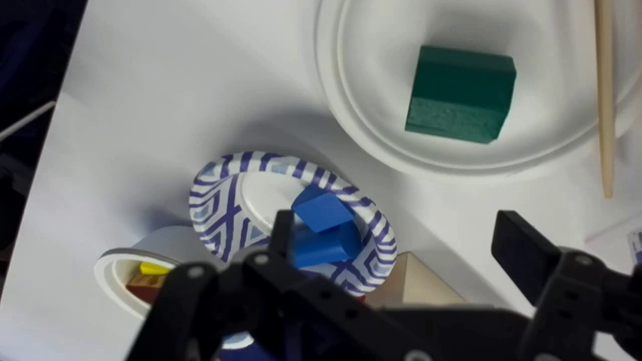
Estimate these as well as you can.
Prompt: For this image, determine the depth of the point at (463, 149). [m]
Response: Roughly 0.208m from the viewpoint.

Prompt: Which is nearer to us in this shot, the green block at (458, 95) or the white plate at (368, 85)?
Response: The green block, by the look of it.

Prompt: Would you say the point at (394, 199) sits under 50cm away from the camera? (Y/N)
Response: Y.

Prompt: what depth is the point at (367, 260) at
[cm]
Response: About 27.0cm.

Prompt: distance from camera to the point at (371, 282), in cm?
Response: 26.7cm or so.

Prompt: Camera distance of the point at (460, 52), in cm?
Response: 17.5cm or so.

